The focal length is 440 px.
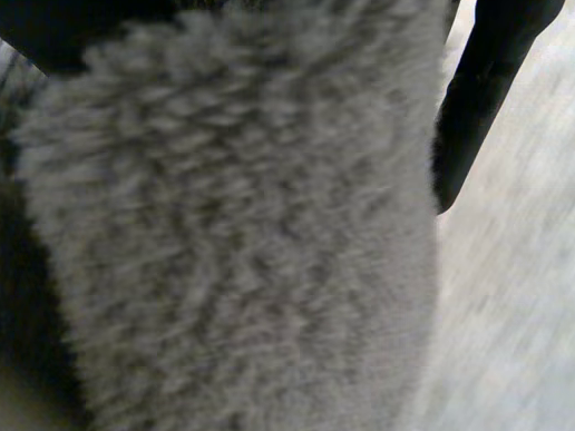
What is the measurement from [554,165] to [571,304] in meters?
0.17

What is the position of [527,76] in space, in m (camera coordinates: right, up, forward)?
(0.316, 0.183, 0.562)

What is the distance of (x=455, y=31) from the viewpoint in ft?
1.92

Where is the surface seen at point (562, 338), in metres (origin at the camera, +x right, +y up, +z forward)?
(0.306, -0.137, 0.483)

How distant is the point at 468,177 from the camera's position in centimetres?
53.5

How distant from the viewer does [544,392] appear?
0.47 meters

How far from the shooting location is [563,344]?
0.48 m

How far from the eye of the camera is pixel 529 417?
18.39 inches

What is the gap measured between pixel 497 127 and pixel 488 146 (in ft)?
0.10

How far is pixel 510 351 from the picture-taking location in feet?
1.59

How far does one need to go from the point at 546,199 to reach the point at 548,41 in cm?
22.4

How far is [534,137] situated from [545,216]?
10.3 centimetres

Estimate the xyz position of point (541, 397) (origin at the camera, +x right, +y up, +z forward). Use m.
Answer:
(0.274, -0.196, 0.471)

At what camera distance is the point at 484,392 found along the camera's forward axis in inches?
18.73

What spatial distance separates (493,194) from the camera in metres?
0.53

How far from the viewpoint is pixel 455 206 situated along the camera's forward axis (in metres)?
0.53
